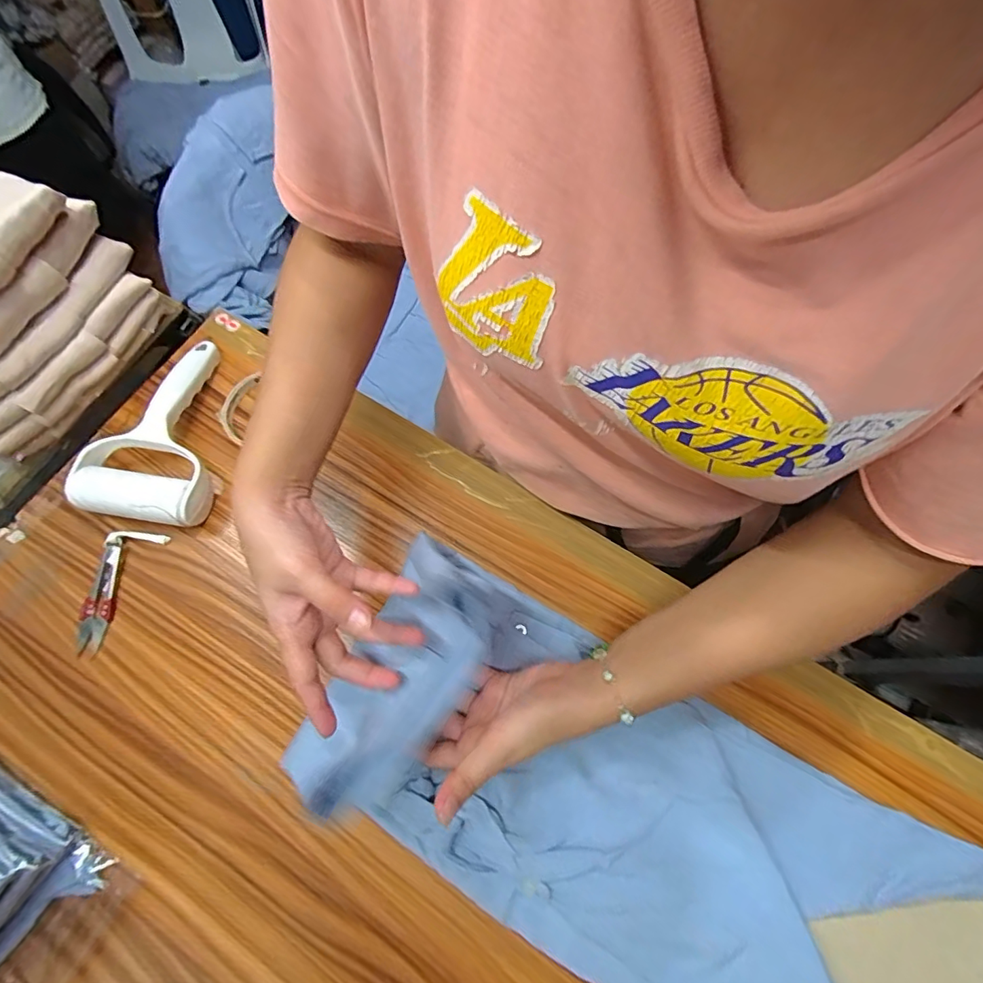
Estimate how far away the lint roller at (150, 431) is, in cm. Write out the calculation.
Endpoints: (197, 343), (197, 526)
Physical span ≈ 17.5 cm
Apparent span = 526 - 343 = 183 px
Focal length ≈ 490 px
Depth = focal length × physical span / apparent span = 490 × 17.5 / 183 = 46.9 cm
